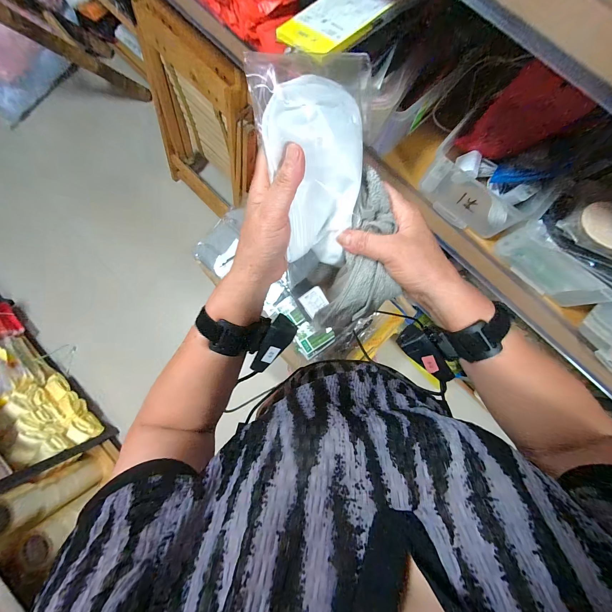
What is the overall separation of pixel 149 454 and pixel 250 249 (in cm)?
20.9

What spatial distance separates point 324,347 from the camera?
0.770 metres

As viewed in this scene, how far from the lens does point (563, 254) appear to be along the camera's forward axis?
413 mm

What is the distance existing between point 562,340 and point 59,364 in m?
2.030

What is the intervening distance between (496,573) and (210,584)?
0.150m

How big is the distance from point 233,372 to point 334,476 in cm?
16.4

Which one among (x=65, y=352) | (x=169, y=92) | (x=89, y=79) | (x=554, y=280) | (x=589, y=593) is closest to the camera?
(x=589, y=593)

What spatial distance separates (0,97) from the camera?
139.9cm

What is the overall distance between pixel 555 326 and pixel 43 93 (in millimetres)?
2579

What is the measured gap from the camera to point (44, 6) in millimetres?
1294

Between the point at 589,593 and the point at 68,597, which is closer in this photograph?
the point at 589,593

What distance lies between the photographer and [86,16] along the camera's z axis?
4.560 feet

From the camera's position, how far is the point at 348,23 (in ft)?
1.060

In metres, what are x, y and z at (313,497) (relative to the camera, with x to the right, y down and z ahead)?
(0.005, 0.122, 0.168)

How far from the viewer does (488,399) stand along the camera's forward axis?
0.930ft

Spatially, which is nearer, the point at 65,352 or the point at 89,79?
the point at 65,352

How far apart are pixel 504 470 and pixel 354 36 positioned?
0.470 meters

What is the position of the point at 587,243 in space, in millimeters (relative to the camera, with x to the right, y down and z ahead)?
(389, -87, 365)

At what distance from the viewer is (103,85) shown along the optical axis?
166.4 cm

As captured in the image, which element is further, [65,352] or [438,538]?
[65,352]

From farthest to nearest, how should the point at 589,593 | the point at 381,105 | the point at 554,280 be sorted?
the point at 554,280 → the point at 381,105 → the point at 589,593

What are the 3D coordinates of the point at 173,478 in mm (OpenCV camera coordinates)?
(-109, 142, 218)

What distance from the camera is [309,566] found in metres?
0.146
